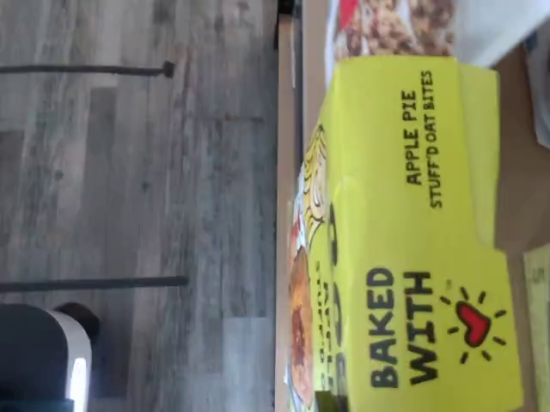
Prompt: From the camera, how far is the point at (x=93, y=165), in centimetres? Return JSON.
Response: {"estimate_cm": 107.9}

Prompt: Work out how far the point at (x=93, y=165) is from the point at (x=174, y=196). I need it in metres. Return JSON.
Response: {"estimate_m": 0.181}

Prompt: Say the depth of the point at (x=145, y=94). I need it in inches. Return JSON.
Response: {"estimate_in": 44.4}

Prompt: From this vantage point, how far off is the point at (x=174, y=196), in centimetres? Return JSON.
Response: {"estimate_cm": 106.6}

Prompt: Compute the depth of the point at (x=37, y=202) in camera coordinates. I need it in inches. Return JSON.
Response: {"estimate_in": 41.4}

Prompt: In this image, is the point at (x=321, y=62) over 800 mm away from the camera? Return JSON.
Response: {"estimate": false}

